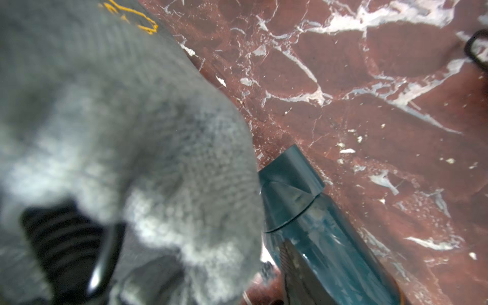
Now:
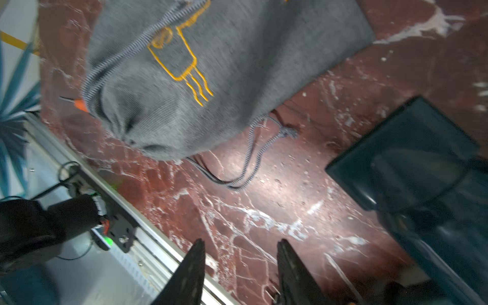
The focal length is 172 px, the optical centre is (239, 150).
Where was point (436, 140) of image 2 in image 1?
[297, 179]
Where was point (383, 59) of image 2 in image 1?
[285, 112]
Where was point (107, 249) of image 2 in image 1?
out of view
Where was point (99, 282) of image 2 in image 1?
out of view
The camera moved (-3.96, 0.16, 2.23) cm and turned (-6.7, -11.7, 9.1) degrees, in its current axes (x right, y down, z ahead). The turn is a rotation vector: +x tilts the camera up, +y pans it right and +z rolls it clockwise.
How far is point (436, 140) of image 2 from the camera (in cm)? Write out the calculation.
Same point in image 1: (297, 179)
Lens distortion: small
Without the rotation = (297, 179) rotated by (6.7, 11.7, -9.1) degrees = (341, 147)
Shift in x = 341 - 436 = -95 px
Pixels from centre = 341 - 239 = 102 px
Depth = (focal length * move right - pixels from centre * move ahead) / shift = (172 * (-3.96) - 102 * 2.23) / (-95) = (-681.12 - 227.46) / (-95) = -908.58 / (-95) = 9.6 cm
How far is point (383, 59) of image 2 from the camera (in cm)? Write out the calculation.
Same point in image 1: (285, 112)
Lens distortion: small, but non-square pixels can throw off triangulation
Depth: about 13.2 cm
